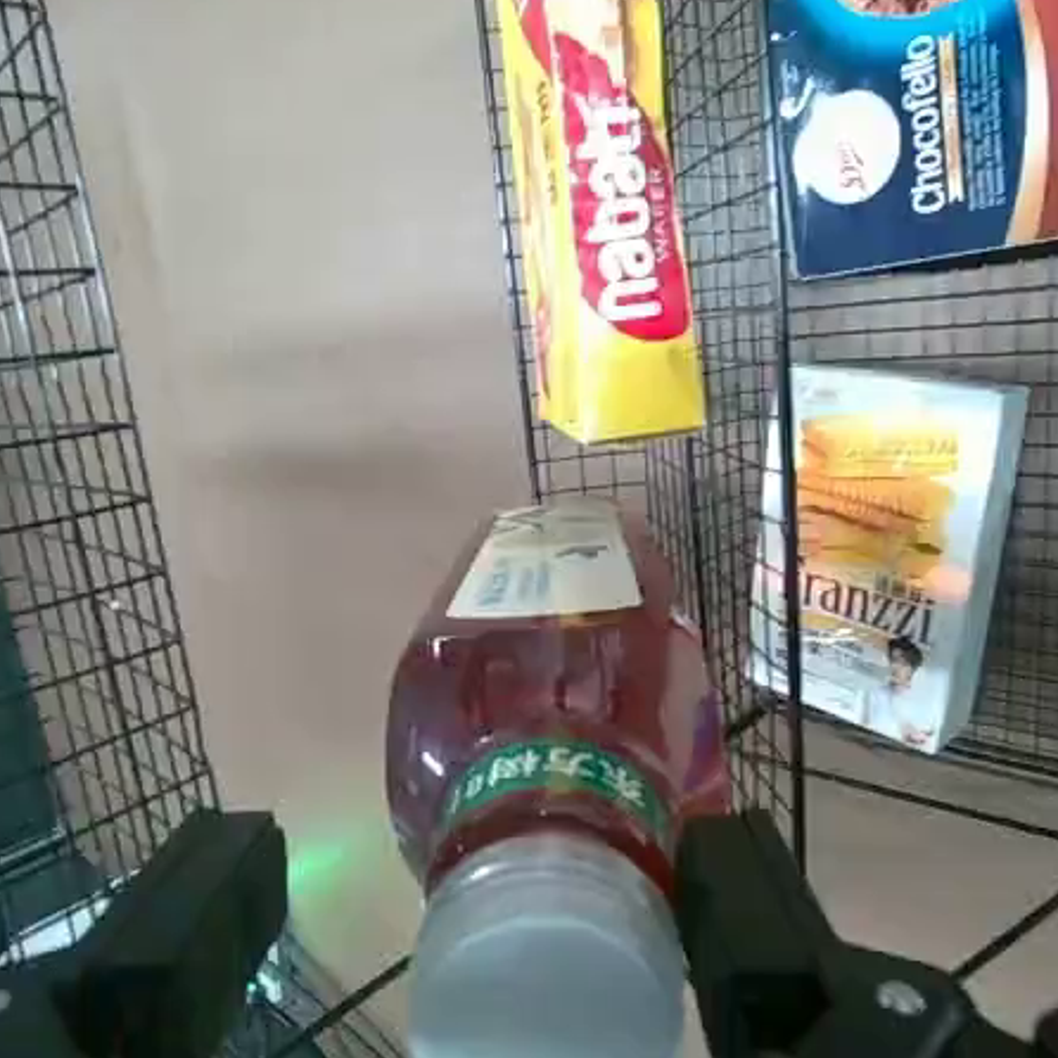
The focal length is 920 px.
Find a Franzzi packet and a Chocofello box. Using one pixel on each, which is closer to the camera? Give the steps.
Franzzi packet: at (888, 558), depth ~ 38.8 cm
Chocofello box: at (947, 107), depth ~ 32.3 cm
Compare the depths: 32.3 < 38.8
Closer to the camera: Chocofello box
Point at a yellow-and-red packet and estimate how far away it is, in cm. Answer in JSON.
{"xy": [606, 202], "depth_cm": 24.0}
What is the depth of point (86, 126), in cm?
89.1
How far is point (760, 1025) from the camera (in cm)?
10.0
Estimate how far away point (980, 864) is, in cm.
44.6
